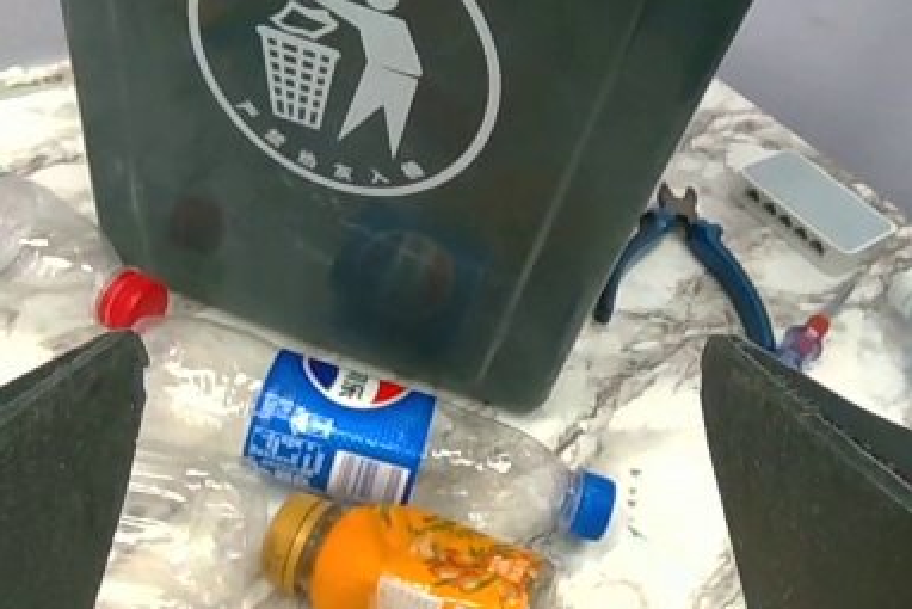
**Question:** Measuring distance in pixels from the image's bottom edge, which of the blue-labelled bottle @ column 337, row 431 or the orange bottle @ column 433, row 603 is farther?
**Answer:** the blue-labelled bottle

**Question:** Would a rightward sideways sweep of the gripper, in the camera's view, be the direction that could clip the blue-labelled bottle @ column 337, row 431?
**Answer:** no

